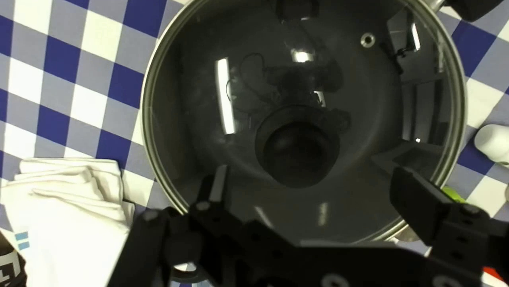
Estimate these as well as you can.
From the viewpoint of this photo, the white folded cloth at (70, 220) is 14.3 in away.
